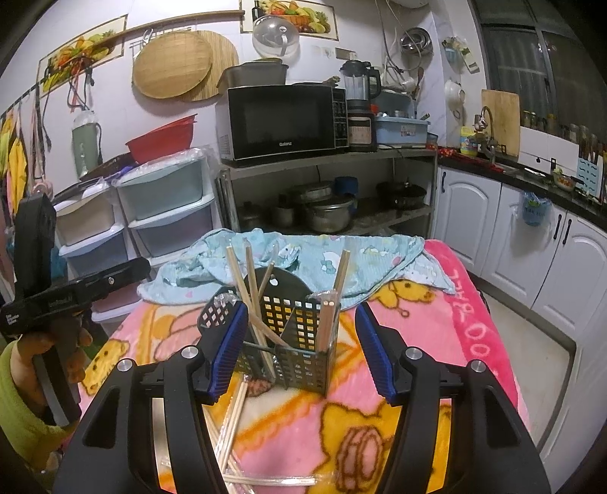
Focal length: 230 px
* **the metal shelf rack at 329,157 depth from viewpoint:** 842 millimeters
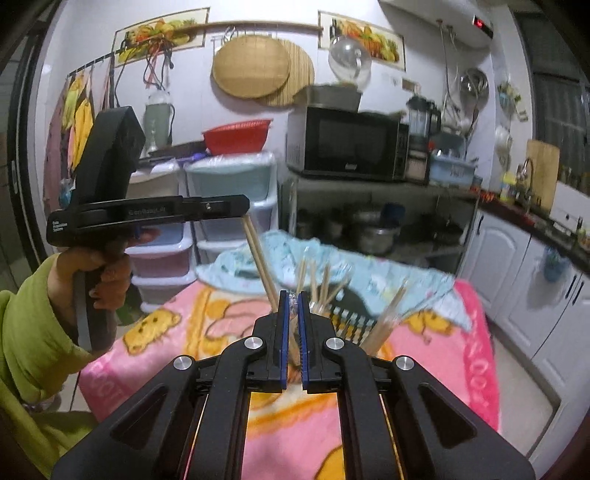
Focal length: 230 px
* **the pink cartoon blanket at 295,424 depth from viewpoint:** 265 millimeters
